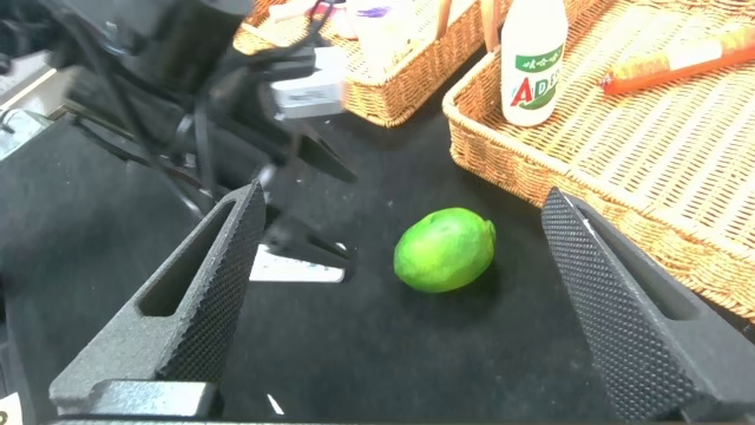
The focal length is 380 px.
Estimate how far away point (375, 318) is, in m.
0.332
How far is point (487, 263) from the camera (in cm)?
30.0
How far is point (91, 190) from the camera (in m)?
0.542
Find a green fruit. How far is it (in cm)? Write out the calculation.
Location: (446, 246)
Edge pixels: (395, 250), (493, 250)
Size in the image = 493 − 395 = 98 px
Actual size ≈ 7.6 cm
Depth = focal length × actual size ÷ size in the image = 380 × 7.6 ÷ 98 = 29.5 cm
